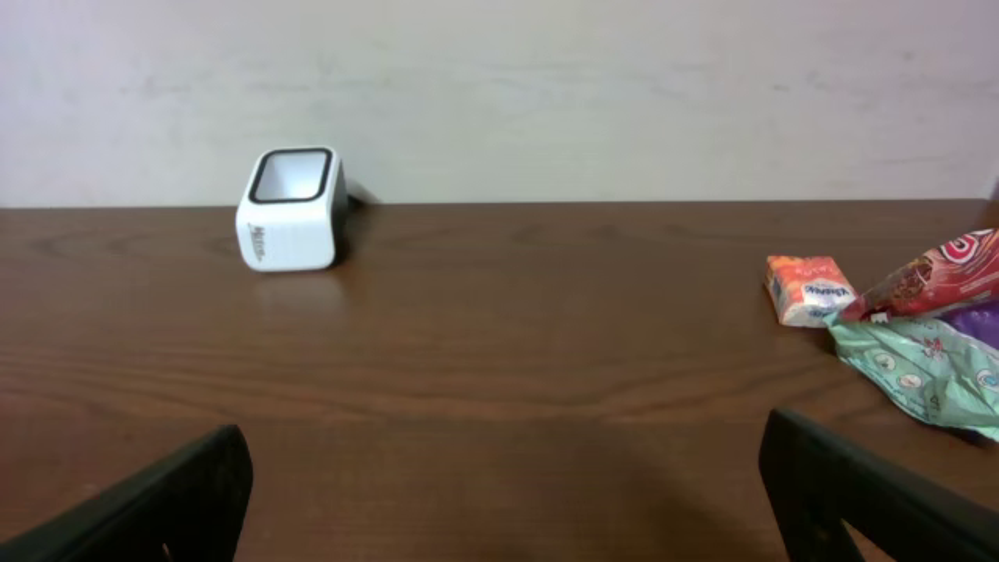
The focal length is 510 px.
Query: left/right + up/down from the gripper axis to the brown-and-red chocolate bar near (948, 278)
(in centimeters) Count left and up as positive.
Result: (-28.3, -6.0)
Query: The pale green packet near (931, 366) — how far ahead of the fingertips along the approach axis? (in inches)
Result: 7.5
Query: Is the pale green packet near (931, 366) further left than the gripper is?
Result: Nope
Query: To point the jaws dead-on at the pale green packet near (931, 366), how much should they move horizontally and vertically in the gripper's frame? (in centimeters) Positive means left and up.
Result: (-26.9, -10.7)
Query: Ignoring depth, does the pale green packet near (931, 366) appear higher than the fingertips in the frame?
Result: Yep
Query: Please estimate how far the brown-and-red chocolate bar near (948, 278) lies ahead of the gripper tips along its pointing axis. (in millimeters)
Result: 217
